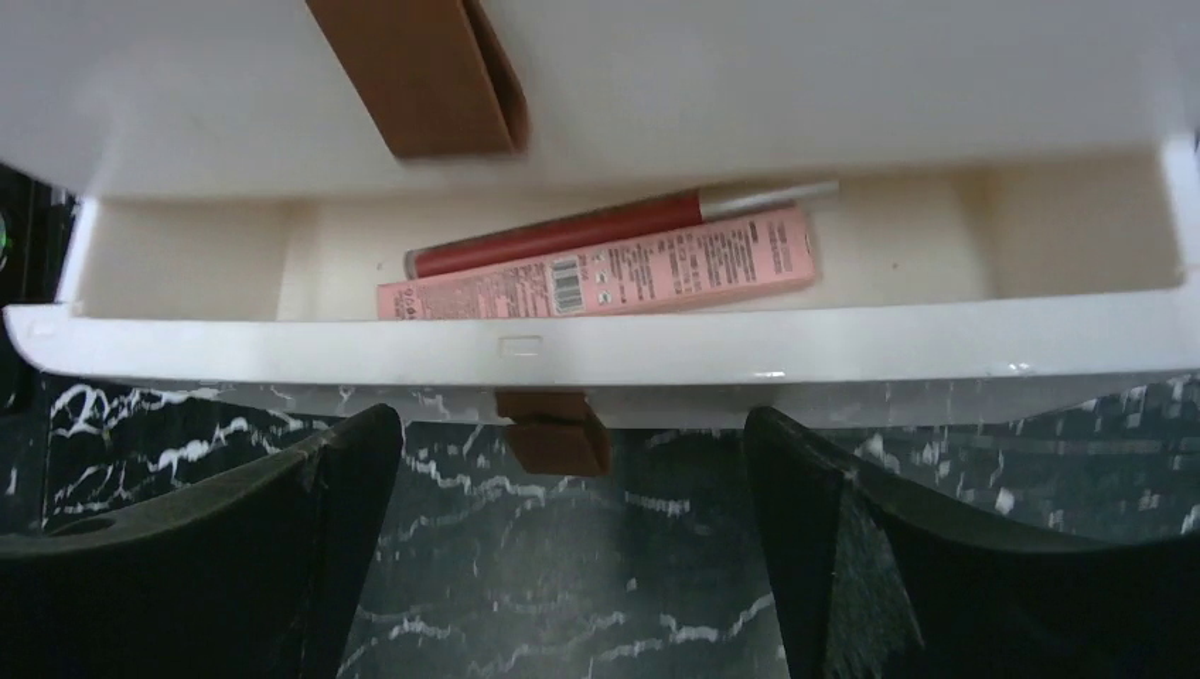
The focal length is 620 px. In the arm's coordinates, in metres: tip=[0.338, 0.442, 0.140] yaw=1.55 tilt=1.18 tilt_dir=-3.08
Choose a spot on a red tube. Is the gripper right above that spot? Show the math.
Red tube: pixel (655, 215)
Where the gripper would land: (568, 418)
Gap right in the picture ≈ 0.021 m
Gap up in the picture ≈ 0.063 m
Picture right, in the arm's axes = (cos(yaw), sin(yaw)) = (cos(1.55), sin(1.55)) = (0.021, 1.000)
Picture up, in the arm's axes = (-sin(yaw), cos(yaw)) = (-1.000, 0.021)
Move = gap right × picture right + gap up × picture up = 0.021 × (0.021, 1.000) + 0.063 × (-1.000, 0.021) = (-0.063, 0.022) m
New position = tip + move = (0.338, 0.442) + (-0.063, 0.022) = (0.275, 0.464) m
Length of the move = √((-0.063)² + 0.022²) = 0.067 m
Lined up (within 0.02 m)? 0.067 ≥ 0.02, so no
